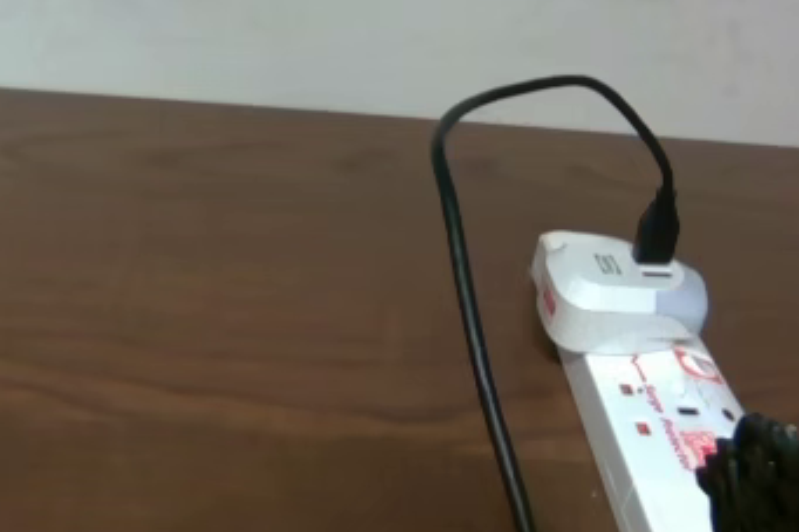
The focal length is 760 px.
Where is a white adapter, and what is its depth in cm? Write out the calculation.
Location: (622, 308)
Edge pixels: (589, 437), (725, 386)
Size in the image = sqrt((725 - 589)^2 + (437 - 386)^2) = 145 px
Actual size ≈ 6.1 cm
Distance from the camera = focal length * actual size / size in the image = 760 * 6.1 / 145 = 32.0 cm
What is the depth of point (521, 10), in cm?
55.8
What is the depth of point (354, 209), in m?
0.473
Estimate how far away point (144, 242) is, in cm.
43.2
